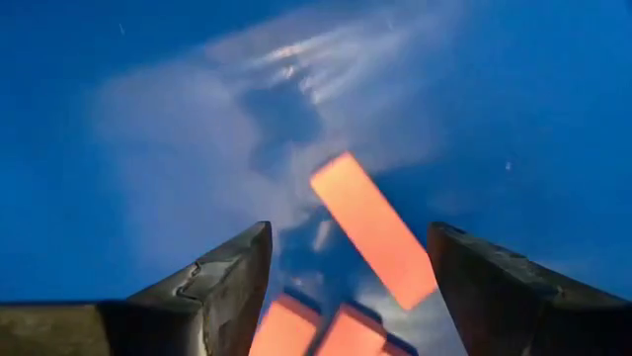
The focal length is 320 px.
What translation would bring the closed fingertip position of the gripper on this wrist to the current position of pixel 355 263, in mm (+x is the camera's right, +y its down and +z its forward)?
(7, 27, 65)

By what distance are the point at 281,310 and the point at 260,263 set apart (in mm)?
90

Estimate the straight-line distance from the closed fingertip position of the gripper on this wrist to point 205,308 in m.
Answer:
0.06

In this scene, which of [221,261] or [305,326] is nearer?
[221,261]

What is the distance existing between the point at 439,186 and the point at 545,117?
0.219ft

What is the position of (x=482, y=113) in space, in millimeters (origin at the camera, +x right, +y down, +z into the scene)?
(87, -36, 173)

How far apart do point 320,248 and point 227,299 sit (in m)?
0.11

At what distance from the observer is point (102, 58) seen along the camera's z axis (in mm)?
189

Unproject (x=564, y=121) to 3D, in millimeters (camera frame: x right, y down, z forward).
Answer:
(128, -31, 168)

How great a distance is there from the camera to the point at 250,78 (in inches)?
7.29

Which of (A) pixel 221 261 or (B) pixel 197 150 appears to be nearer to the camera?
(A) pixel 221 261

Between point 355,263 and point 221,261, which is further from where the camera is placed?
point 355,263

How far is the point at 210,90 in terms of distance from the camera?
0.19 meters

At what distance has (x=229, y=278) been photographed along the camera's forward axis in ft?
0.23

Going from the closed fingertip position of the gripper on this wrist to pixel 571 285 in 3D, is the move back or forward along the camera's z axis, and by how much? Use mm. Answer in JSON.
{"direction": "back", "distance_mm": 46}

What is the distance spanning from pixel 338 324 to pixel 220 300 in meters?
0.12

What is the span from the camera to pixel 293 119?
18.3 cm

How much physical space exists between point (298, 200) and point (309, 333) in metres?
0.07

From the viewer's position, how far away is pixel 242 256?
7.8cm

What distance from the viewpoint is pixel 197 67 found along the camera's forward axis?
0.614 ft

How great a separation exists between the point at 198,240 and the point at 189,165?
43 millimetres

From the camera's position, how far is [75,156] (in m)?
0.18

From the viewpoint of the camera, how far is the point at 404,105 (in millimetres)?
177

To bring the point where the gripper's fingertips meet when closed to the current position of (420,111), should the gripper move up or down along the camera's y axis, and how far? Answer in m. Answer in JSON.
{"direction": "up", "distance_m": 0.057}

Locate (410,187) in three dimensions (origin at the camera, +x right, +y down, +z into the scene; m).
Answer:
(0.048, 0.004, 0.174)
